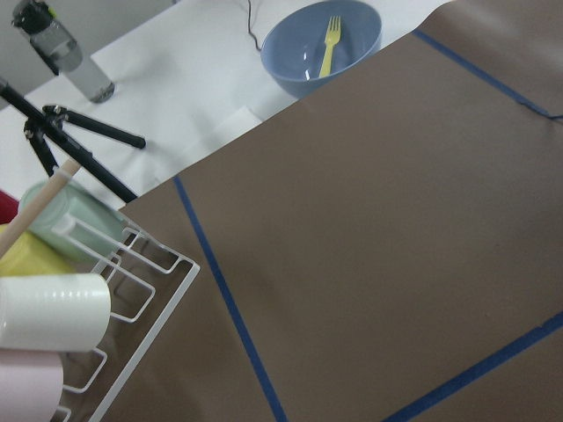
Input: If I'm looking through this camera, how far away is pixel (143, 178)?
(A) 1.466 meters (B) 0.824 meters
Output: B
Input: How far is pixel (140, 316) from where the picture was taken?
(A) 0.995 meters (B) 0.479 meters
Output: B
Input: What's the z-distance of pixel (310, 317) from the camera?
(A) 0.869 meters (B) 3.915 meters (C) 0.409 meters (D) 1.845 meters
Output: C
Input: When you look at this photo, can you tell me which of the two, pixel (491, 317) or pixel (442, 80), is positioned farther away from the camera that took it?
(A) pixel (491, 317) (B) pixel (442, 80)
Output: B
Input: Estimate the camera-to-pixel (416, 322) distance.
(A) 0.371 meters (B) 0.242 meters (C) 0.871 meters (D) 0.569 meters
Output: A
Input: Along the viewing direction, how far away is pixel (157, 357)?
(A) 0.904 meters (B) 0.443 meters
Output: B
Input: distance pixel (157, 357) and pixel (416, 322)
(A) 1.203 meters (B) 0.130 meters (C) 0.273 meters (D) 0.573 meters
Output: C
